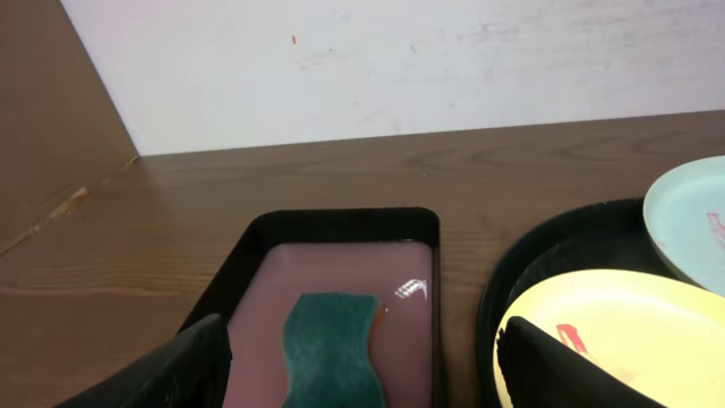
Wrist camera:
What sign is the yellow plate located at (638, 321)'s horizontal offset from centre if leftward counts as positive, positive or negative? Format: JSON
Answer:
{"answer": "negative"}
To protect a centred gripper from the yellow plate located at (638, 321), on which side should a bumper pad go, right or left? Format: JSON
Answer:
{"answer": "right"}
